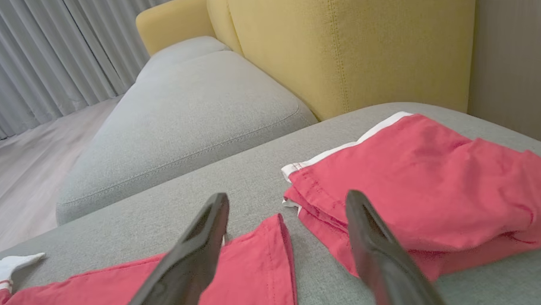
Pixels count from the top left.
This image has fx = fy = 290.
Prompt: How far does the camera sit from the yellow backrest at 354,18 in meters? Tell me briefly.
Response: It's about 0.48 m away.

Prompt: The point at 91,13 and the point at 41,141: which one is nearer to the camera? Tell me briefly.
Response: The point at 41,141 sits closer.

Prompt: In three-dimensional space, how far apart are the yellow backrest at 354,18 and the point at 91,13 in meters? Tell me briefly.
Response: It comes to 3.44 m.

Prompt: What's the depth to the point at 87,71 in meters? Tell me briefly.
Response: Looks like 3.25 m.

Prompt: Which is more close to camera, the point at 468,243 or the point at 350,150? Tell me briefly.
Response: The point at 468,243, it seems.

